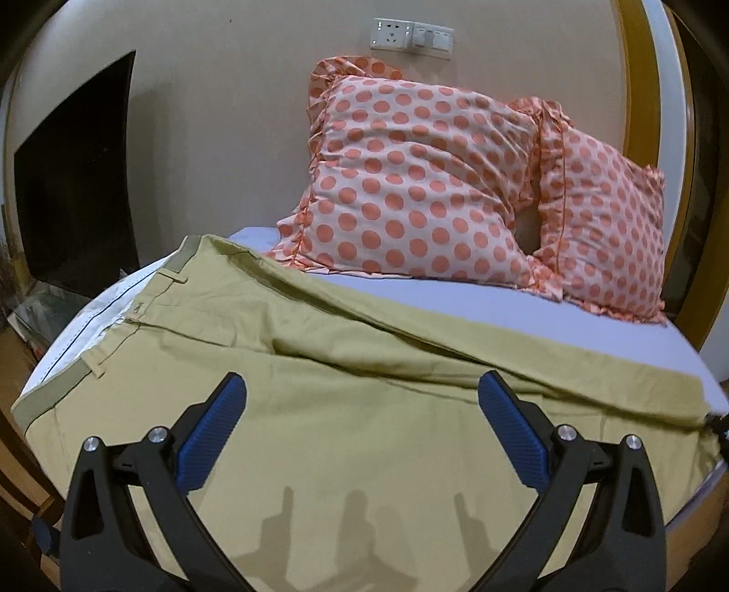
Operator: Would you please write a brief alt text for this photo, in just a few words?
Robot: Gripper above khaki garment on a bed
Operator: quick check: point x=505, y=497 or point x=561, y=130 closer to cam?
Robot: point x=505, y=497
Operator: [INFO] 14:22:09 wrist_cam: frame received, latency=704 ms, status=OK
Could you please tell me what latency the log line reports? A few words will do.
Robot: 704 ms
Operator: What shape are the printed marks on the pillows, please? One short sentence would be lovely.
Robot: The printed marks on the pillows are round dots.
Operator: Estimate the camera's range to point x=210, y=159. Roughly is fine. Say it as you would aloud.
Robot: fifty-seven centimetres
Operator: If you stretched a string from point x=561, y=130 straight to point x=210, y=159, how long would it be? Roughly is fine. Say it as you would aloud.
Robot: eighty-three centimetres
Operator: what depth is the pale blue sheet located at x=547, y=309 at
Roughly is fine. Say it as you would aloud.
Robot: forty centimetres
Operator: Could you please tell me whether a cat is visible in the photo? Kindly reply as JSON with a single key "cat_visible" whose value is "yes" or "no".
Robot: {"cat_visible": "no"}
